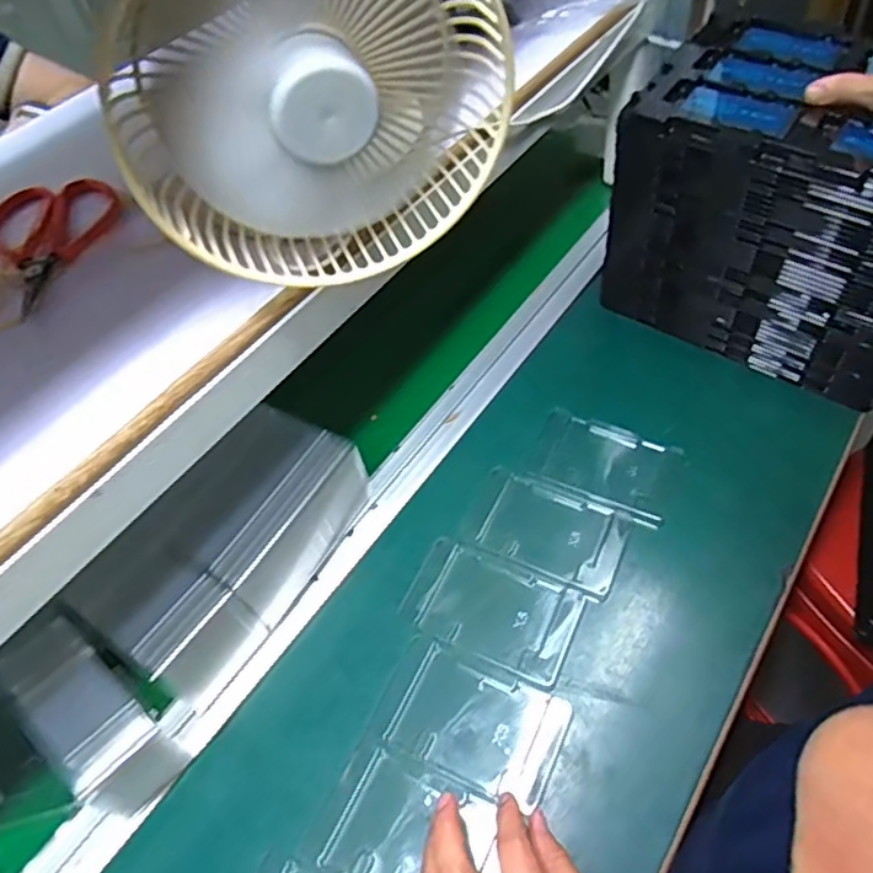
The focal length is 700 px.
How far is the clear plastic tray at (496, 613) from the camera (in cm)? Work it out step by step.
Endpoints: (416, 577), (570, 644)
Real span: about 12.9 cm
Span in pixels = sqrt((570 - 416)^2 + (644 - 577)^2) = 168 px
Distance from the camera = focal length * real span / span in pixels = 700 * 12.9 / 168 = 53.8 cm
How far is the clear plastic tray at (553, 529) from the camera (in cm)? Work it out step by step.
Endpoints: (490, 503), (621, 560)
Real span: about 11.7 cm
Span in pixels = sqrt((621 - 490)^2 + (560 - 503)^2) = 143 px
Distance from the camera = focal length * real span / span in pixels = 700 * 11.7 / 143 = 57.3 cm
